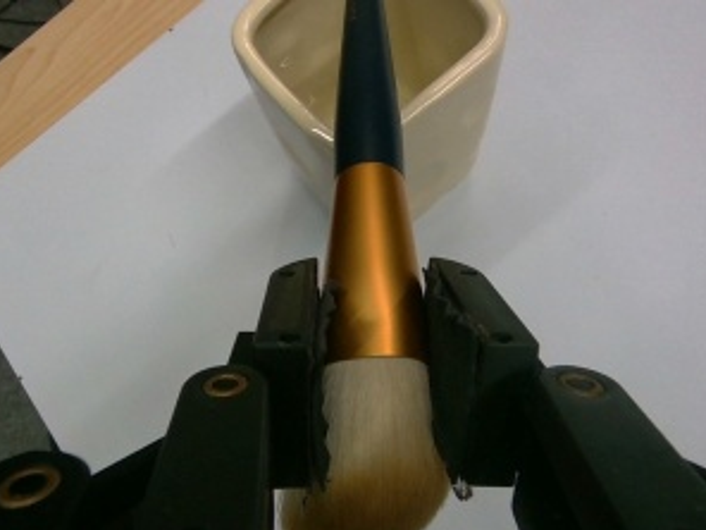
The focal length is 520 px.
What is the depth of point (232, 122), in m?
0.309
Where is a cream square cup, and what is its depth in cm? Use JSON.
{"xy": [449, 32], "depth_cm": 20.8}
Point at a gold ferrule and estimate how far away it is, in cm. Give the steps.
Location: (370, 268)
Edge pixels: (327, 263), (415, 260)
Size in the image = sqrt((415 - 327)^2 + (263 - 260)^2) = 88 px
Physical size: about 1.8 cm
Depth = focal length * physical size / size in the image = 520 * 1.8 / 88 = 10.6 cm
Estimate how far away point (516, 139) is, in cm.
27.7
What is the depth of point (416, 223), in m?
0.276
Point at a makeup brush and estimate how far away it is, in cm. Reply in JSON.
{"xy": [361, 514], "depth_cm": 8.1}
